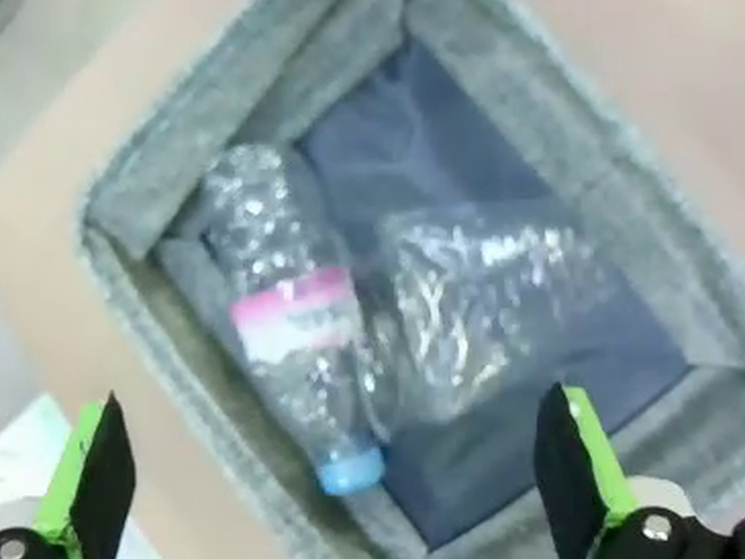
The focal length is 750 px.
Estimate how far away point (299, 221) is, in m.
0.35
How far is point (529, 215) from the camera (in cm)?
34.2
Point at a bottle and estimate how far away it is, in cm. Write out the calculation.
Position in the image: (296, 313)
Edges: (246, 145), (349, 493)
Size in pixels = √((349 − 246)² + (493 − 145)²) = 363 px
Real size ≈ 17.5 cm
Depth = focal length × real size / size in pixels = 750 × 17.5 / 363 = 36.2 cm
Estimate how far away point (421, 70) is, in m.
0.36
